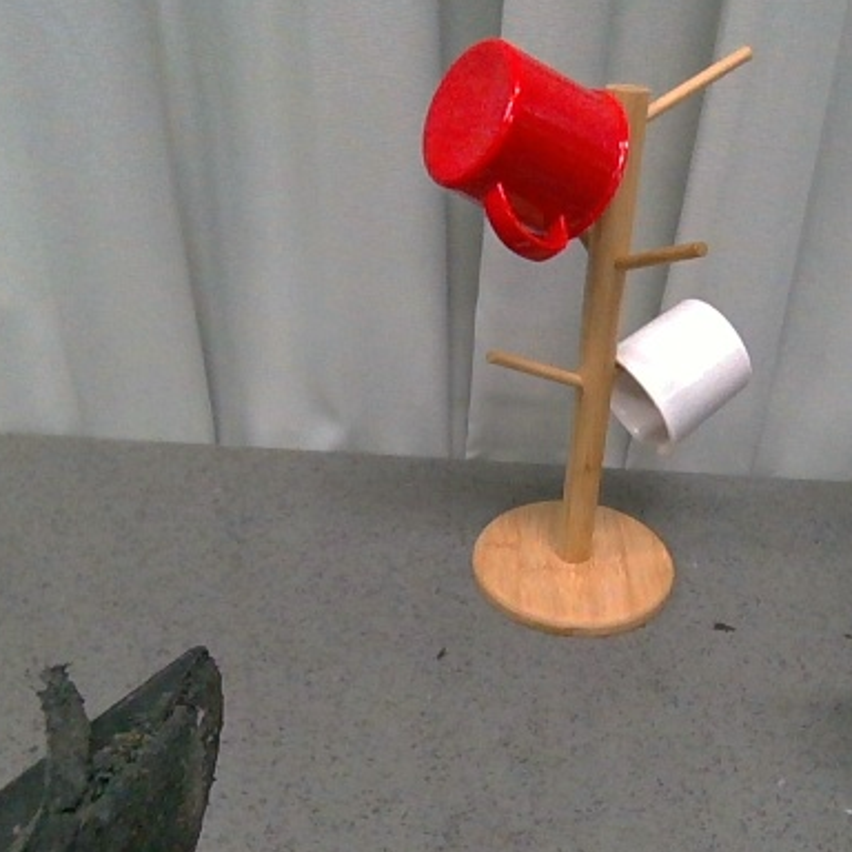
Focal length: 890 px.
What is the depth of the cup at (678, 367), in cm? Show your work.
Physical size ≈ 9.2 cm
Endpoints: (617, 419), (732, 323)
Size in the image = √((732 − 617)² + (419 − 323)²) = 150 px
Distance = focal length × physical size / size in the image = 890 × 9.2 / 150 = 54.6 cm
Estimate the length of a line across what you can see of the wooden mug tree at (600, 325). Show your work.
Physical size ≈ 29.4 cm
Endpoints: (555, 630), (636, 88)
Size in the image = √((636 − 555)² + (630 − 88)²) = 548 px
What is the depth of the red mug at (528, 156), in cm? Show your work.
Physical size ≈ 9.3 cm
Endpoints: (430, 106), (610, 198)
Size in the image = √((610 − 430)² + (198 − 106)²) = 202 px
Distance = focal length × physical size / size in the image = 890 × 9.3 / 202 = 41.0 cm
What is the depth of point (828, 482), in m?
0.706
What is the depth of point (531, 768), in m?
0.449
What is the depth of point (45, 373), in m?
0.672
